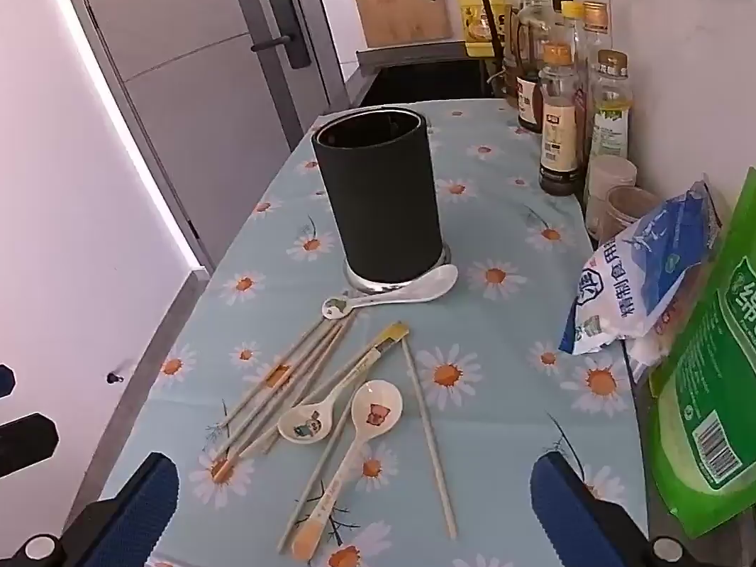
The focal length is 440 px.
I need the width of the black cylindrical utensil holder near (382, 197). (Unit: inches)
roughly 3.9 inches
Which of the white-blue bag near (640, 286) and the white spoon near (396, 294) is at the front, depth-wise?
That's the white-blue bag.
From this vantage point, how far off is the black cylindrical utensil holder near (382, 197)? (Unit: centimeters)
37.1 centimeters.
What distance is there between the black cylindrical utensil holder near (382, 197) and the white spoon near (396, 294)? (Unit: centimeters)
Just about 10.5 centimeters.
